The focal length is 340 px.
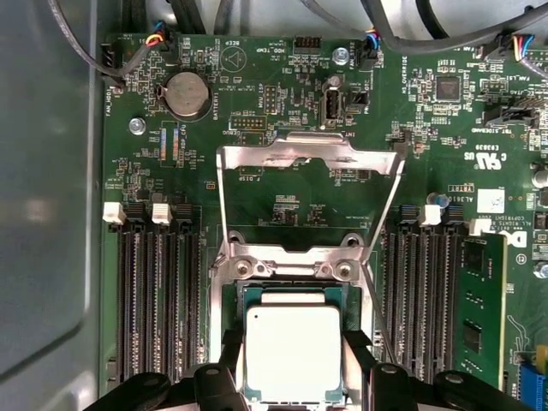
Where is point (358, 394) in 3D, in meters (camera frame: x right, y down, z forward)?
(0.029, 0.063, 0.115)

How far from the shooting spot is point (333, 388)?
149mm

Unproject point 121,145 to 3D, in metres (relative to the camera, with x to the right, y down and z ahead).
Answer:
(-0.072, -0.030, 0.158)

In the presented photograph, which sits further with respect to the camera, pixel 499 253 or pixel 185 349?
pixel 185 349

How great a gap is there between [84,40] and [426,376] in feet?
0.711

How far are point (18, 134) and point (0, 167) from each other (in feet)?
0.044

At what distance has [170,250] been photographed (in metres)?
0.156

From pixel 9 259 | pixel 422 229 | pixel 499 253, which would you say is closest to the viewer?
pixel 9 259

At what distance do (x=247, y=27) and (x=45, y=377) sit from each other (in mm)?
178

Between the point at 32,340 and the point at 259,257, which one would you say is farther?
the point at 259,257

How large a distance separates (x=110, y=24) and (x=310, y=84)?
101 mm

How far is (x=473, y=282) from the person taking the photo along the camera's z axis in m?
0.145

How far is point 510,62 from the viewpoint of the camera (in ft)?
0.526

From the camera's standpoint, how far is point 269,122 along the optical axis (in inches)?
6.26

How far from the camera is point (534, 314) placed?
0.531 ft

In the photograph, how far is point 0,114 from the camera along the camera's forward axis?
0.101m

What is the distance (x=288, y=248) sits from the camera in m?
0.159

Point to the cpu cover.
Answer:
(308, 151)
